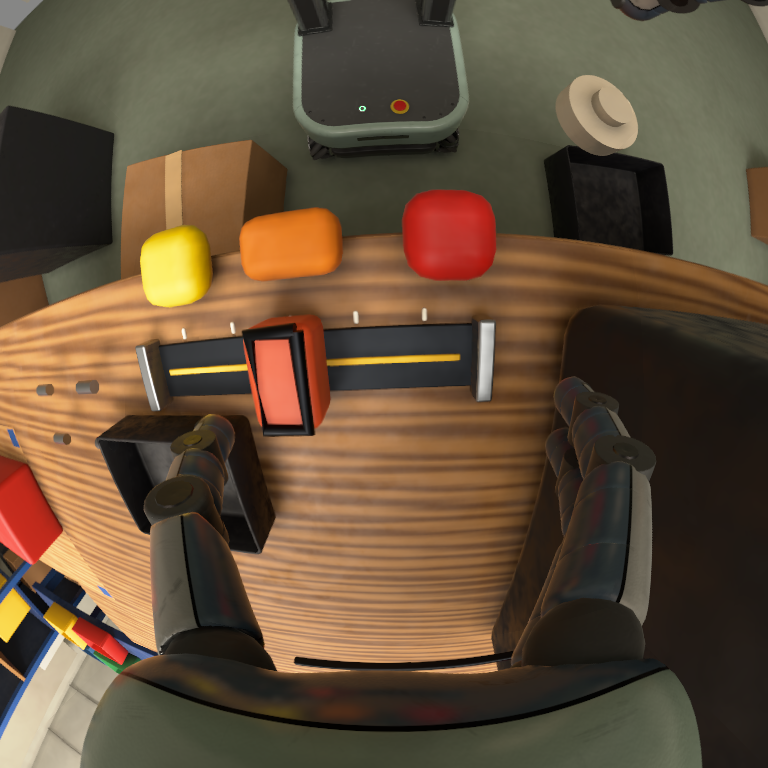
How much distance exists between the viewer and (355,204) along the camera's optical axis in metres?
0.980

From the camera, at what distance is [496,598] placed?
1.349 feet

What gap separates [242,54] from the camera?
735 mm

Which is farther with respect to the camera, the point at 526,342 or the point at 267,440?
the point at 267,440

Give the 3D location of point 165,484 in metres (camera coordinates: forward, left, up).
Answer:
(0.078, 0.063, -0.029)

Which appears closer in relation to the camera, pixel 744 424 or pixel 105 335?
pixel 744 424

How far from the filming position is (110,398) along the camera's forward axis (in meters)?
0.308

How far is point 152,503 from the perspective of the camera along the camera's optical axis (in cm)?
6.9

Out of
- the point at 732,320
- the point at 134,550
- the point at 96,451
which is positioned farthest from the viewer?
the point at 134,550

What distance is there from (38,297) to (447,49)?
2.102m

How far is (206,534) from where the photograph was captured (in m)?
0.064

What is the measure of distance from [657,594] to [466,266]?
243 mm

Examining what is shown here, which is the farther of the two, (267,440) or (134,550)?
(134,550)

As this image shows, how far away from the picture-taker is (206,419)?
122 millimetres

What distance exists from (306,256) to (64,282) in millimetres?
1818

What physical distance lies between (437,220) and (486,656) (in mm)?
344

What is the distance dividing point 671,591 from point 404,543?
30.2cm

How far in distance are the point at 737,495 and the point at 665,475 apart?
0.052 meters

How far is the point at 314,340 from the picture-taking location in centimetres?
23.5

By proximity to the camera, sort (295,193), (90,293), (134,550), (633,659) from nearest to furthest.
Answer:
1. (633,659)
2. (90,293)
3. (134,550)
4. (295,193)

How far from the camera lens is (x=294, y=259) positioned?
0.705ft

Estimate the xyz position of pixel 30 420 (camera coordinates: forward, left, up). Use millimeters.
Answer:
(333, 612, -63)

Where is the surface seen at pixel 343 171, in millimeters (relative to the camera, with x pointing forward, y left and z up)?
(938, 135, 707)
